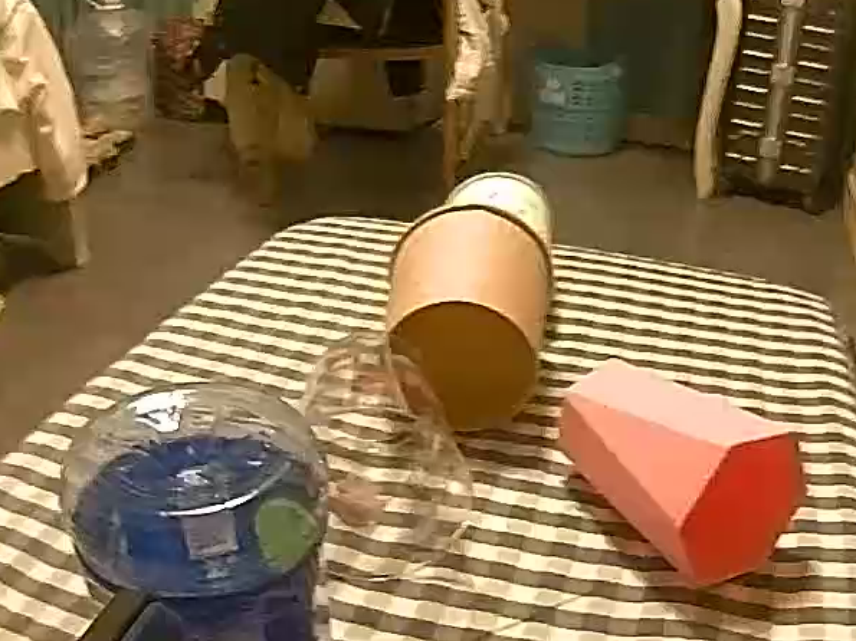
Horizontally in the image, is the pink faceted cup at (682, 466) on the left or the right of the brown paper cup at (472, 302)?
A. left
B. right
B
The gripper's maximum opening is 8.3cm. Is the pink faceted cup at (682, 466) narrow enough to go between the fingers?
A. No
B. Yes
B
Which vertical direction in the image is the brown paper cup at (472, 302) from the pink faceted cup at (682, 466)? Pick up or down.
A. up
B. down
A
